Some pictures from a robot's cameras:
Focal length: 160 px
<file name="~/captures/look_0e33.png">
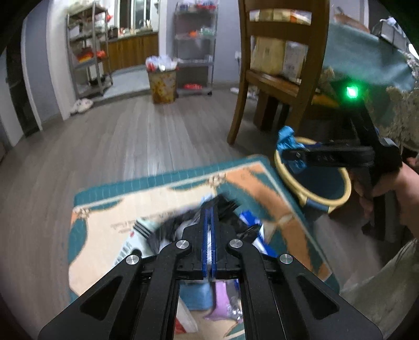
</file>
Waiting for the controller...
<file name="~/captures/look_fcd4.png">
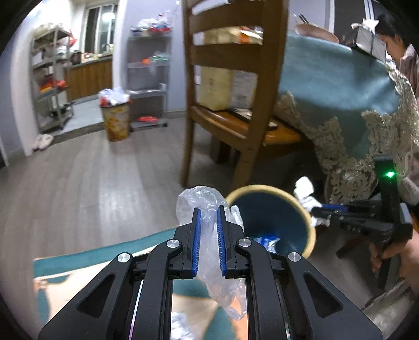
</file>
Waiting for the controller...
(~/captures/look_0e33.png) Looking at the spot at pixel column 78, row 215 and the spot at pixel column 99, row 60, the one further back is the spot at pixel column 99, row 60.
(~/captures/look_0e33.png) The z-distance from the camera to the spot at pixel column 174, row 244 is 78 millimetres.
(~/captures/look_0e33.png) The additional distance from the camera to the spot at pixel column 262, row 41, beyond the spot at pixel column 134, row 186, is 73 millimetres.
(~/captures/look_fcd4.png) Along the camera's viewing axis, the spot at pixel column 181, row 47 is 1111 millimetres out.
